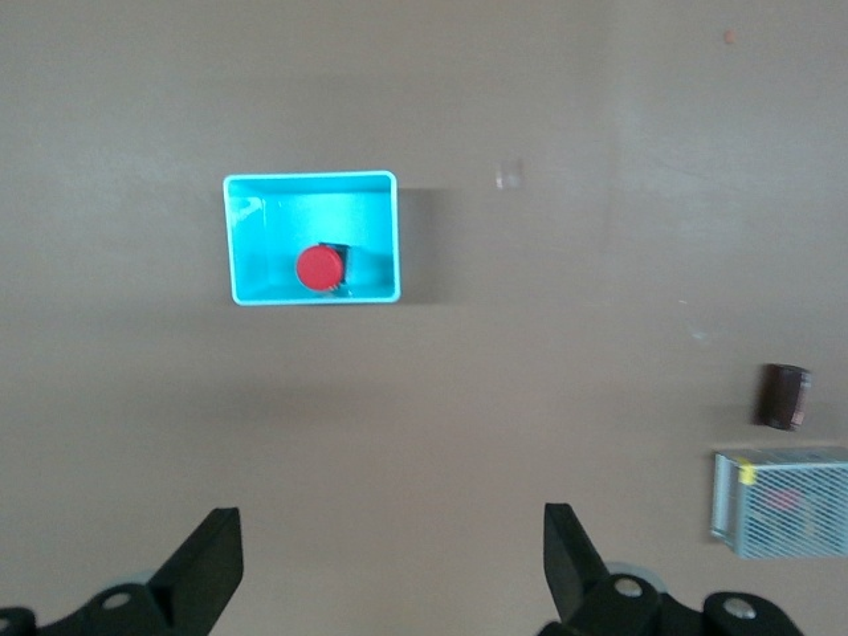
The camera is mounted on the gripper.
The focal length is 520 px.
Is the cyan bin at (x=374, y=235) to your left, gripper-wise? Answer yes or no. yes
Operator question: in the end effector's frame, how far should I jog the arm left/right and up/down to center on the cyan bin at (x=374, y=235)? It's 43 mm to the left and 118 mm up.
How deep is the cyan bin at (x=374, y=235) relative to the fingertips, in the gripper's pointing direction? 348 mm along the approach axis.
